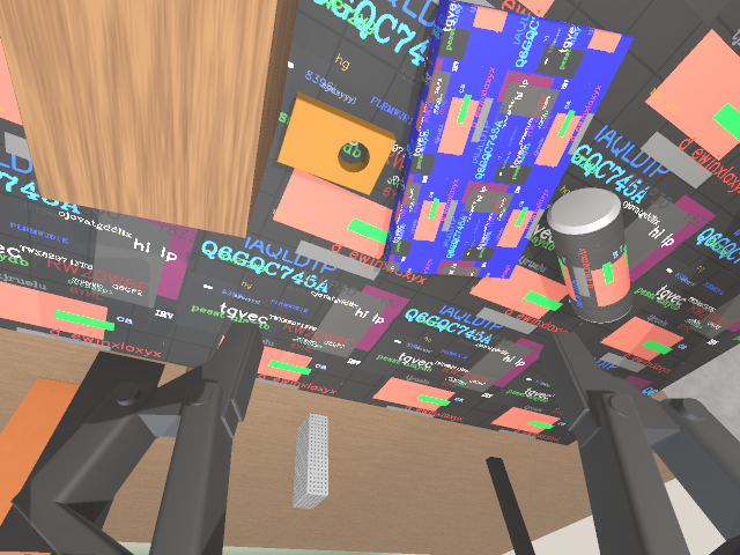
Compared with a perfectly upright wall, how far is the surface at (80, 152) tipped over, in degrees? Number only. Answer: 90
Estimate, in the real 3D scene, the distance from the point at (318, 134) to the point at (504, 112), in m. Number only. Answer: 0.126
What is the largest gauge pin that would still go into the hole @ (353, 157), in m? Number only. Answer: 0.023
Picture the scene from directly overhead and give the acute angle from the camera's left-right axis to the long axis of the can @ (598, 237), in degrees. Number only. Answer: 60
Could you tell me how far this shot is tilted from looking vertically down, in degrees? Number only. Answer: 41
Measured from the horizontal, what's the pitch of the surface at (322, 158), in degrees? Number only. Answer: 0
